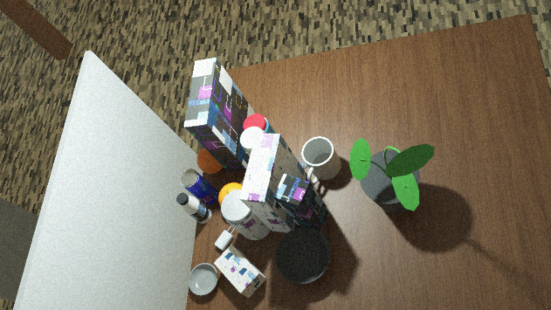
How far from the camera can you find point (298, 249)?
4.121ft

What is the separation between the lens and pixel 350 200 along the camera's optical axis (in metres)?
1.273

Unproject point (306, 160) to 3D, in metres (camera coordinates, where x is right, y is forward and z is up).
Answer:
(0.080, 1.305, -0.013)

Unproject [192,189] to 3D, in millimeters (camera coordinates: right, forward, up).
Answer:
(-216, 1310, -91)

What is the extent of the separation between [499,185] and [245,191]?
0.573 meters

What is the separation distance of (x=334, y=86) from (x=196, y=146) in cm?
136.8

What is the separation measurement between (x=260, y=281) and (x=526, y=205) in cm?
62.5

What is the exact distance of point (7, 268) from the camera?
7.660 ft

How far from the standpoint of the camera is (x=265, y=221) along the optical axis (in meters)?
1.237

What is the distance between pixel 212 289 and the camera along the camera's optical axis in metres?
1.264

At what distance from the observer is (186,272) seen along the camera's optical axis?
1.995 m

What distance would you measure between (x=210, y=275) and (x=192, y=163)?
0.901 meters

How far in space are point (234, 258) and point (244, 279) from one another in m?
0.061

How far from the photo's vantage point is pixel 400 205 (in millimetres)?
1140

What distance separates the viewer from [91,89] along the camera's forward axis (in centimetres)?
155.2

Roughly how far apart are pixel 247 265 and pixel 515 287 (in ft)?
1.907

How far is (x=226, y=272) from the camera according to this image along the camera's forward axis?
1236 millimetres

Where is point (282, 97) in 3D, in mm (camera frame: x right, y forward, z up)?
(20, 1488, 170)
